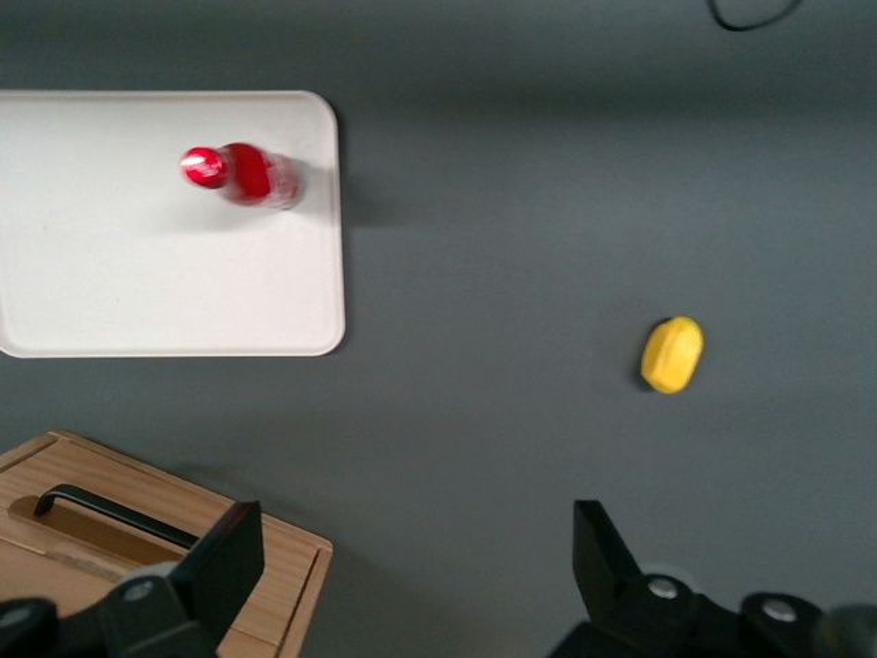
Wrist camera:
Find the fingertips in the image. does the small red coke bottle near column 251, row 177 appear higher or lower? higher
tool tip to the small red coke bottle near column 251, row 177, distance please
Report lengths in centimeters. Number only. 32.6
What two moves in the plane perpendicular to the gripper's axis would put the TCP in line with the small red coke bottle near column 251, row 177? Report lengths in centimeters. left 13.8, up 13.6
